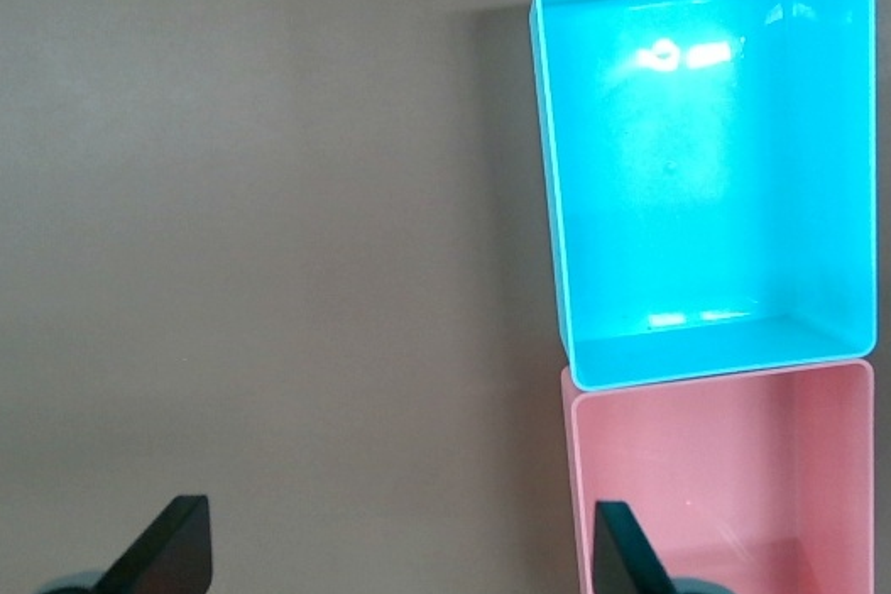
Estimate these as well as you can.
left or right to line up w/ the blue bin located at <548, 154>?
right
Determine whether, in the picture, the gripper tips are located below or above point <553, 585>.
above
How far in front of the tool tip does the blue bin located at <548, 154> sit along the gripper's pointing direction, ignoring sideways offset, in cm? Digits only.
37.5
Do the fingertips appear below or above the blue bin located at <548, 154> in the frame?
below
